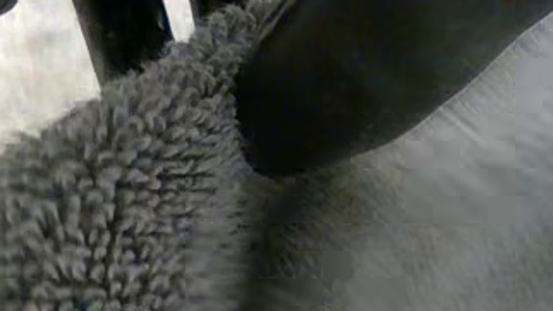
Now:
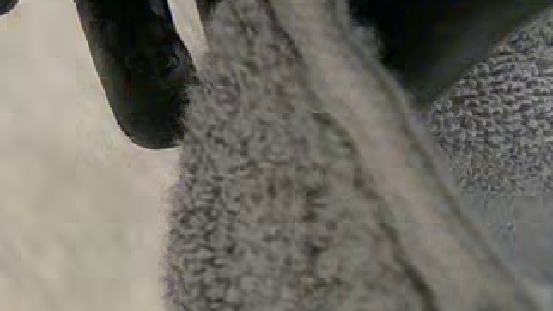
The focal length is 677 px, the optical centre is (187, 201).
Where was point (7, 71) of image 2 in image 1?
out of view
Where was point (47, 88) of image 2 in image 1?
out of view
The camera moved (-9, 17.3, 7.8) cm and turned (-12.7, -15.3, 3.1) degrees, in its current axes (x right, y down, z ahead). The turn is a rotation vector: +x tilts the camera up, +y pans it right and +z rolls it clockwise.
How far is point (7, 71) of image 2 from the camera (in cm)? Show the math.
In image 1: out of view, so can't triangulate
Estimated depth ≈ 54.8 cm
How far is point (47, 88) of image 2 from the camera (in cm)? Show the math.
In image 1: out of view, so can't triangulate
Estimated depth ≈ 55.6 cm
